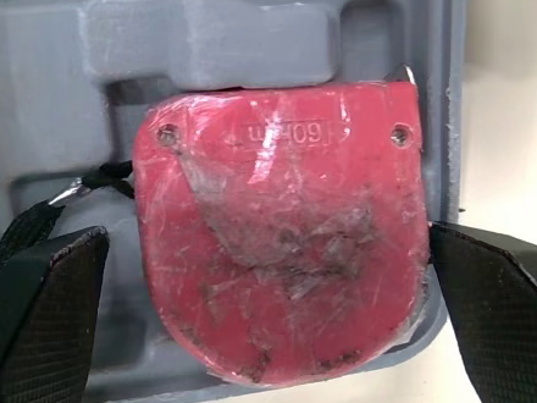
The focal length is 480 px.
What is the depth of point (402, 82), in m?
0.10
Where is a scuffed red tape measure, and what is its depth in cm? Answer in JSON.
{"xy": [281, 196], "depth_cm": 8.9}
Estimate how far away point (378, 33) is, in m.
0.10
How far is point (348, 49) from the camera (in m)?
0.10
